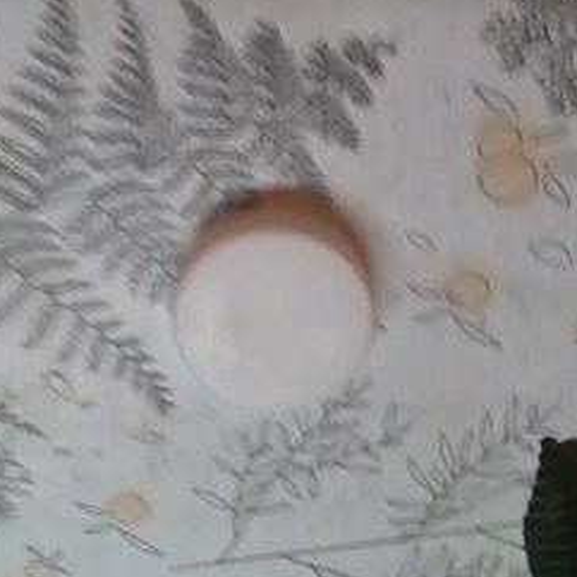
How wide is the white cap where the fingers would close on it? In centimeters, please. Round it. ~4 cm
what is distance of the white cap to the camera
In centimeters, please. Round it. ~18 cm
